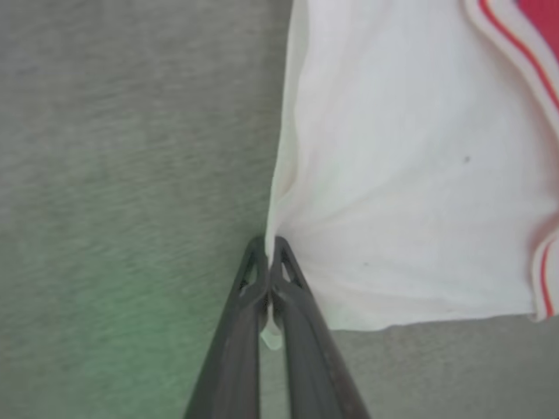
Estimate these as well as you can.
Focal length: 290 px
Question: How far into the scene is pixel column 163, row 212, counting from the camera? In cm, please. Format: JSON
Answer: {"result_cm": 10.0}

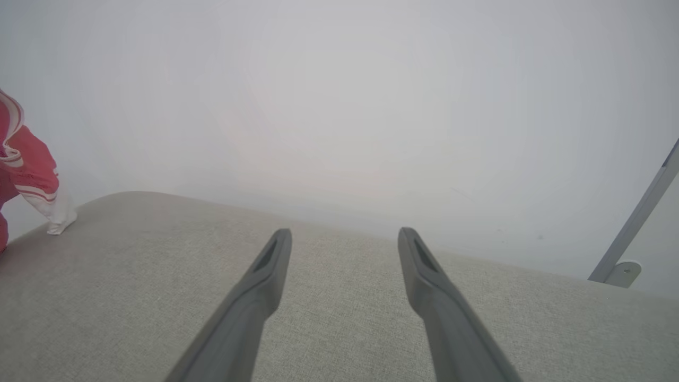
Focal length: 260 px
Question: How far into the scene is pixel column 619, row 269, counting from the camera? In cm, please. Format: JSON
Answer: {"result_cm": 44.4}

